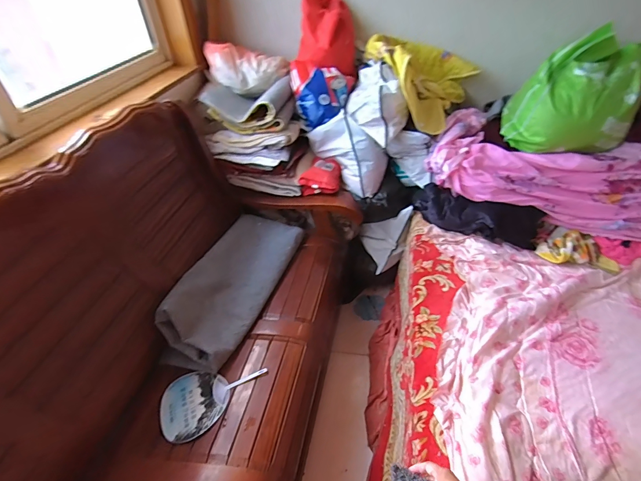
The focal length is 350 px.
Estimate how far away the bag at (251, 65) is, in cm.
142.7
